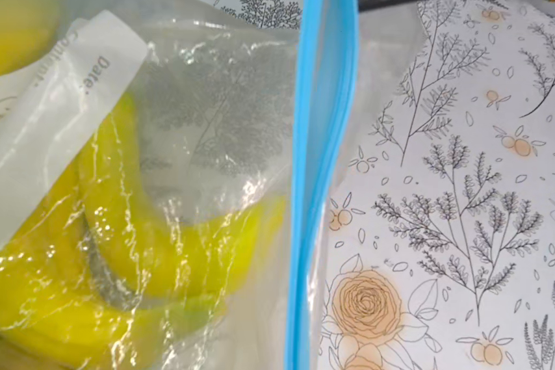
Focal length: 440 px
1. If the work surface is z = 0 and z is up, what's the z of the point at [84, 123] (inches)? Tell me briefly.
Its height is 3.3 inches.
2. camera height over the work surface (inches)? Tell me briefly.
It's 8.9 inches up.
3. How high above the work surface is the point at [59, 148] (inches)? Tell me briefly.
Its height is 3.4 inches.
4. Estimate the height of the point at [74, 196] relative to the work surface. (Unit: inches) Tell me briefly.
It's 2.7 inches up.
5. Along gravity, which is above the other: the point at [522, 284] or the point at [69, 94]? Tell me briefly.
The point at [69, 94] is higher.
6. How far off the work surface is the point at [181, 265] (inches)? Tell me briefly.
Its height is 1.9 inches.
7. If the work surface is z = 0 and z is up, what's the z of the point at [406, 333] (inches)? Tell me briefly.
It's 0.0 inches up.
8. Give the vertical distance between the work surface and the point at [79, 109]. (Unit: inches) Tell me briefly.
It's 3.4 inches up.
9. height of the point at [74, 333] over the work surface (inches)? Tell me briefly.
Its height is 2.2 inches.
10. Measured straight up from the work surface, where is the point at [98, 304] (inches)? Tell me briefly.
It's 2.1 inches up.
